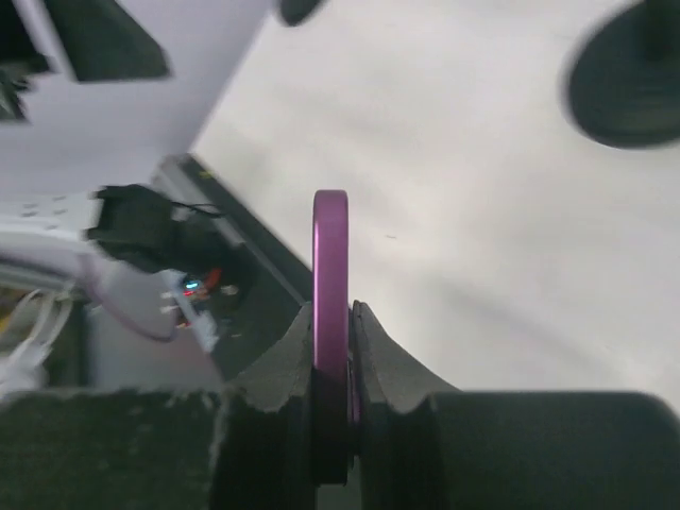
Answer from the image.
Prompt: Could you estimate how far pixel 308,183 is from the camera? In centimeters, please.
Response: 48 cm

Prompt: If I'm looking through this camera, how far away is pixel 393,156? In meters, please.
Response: 0.41 m

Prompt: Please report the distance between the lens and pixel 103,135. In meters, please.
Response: 0.69 m

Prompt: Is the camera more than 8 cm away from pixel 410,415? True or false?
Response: false

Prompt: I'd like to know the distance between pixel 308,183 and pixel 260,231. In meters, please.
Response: 0.09 m

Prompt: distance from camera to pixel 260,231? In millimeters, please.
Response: 512 mm

